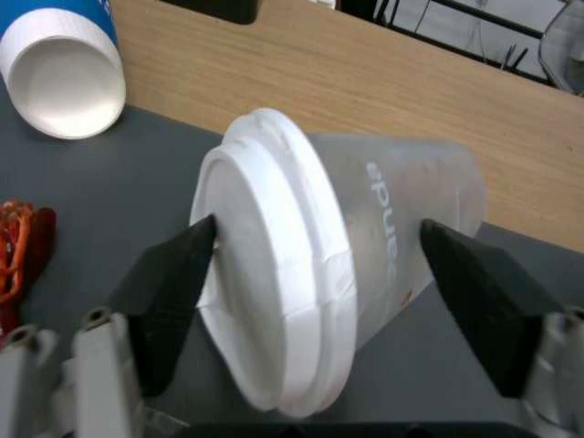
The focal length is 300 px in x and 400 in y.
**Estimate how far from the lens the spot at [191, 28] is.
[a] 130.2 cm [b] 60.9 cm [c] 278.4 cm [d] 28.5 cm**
[d] 28.5 cm

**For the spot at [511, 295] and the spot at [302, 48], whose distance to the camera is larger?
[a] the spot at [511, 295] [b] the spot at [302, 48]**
[b] the spot at [302, 48]

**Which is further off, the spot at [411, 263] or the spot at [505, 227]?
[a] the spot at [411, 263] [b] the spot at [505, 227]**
[b] the spot at [505, 227]

